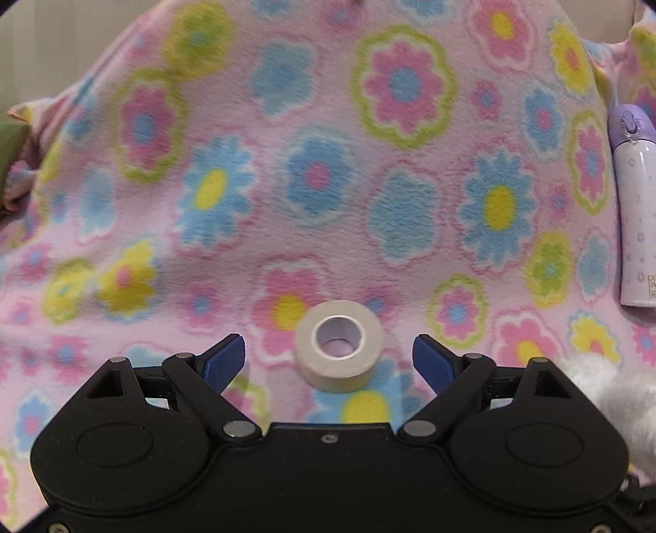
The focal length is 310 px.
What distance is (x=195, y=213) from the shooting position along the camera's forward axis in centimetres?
17.9

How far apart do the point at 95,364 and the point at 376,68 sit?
262 millimetres

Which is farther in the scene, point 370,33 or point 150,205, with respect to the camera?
point 150,205

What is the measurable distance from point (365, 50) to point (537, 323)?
0.717ft

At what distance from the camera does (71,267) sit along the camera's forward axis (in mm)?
178

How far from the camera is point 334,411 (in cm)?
15.1

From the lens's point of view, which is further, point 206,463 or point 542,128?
point 542,128

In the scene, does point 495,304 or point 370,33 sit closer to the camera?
point 370,33

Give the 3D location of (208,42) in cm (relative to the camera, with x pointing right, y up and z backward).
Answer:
(-8.0, 14.8, -14.8)

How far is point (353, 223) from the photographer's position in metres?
0.182

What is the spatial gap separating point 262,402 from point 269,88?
188 millimetres

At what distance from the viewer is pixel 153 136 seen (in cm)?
17.3

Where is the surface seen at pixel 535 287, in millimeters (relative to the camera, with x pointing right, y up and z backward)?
(152, -15, -189)

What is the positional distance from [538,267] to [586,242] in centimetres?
5.7

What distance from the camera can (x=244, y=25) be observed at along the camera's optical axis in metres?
0.146

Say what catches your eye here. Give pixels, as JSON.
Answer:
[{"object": "tape roll", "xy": [339, 351]}]

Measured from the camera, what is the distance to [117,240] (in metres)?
0.188

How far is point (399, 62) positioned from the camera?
15.6cm
